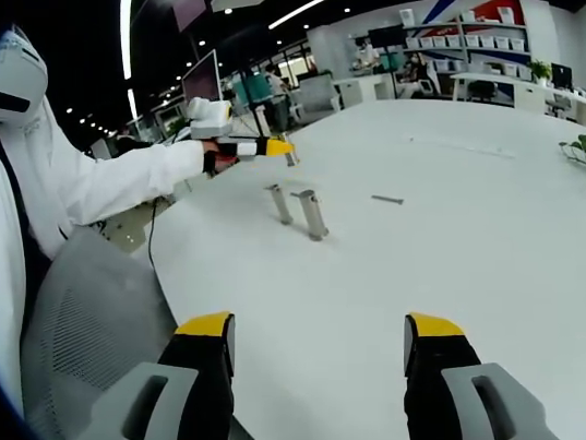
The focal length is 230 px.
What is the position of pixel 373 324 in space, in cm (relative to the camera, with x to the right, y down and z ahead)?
(6.9, 9.2, 18.0)

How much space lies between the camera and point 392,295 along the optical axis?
0.198 metres

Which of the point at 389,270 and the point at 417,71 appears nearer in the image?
the point at 389,270

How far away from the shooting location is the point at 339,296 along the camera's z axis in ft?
0.716

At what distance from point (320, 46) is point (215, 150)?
5845mm

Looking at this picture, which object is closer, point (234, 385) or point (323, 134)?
point (234, 385)

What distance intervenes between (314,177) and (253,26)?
181.3 centimetres

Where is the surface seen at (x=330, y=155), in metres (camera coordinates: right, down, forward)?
(0.088, -0.155, 0.539)

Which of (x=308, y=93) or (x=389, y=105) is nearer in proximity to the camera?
(x=389, y=105)

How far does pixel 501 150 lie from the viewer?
329 mm

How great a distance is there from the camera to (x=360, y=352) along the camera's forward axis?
0.163 meters

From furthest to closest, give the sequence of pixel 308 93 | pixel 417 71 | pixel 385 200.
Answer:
1. pixel 417 71
2. pixel 308 93
3. pixel 385 200

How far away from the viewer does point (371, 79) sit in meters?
2.978

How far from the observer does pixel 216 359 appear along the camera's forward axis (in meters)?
0.069

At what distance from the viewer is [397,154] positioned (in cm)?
44.2

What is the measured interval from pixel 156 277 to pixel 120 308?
13.2 cm

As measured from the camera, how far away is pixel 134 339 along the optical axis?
20.1 centimetres

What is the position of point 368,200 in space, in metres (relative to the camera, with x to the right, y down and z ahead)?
(0.114, -0.030, 0.339)

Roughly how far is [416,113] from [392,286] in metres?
0.735

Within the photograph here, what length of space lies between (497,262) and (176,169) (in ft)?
1.532

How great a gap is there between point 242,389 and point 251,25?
7.123ft

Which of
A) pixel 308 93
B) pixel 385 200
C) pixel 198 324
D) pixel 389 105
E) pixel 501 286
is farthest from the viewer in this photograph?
pixel 308 93

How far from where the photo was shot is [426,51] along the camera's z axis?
11.409 ft
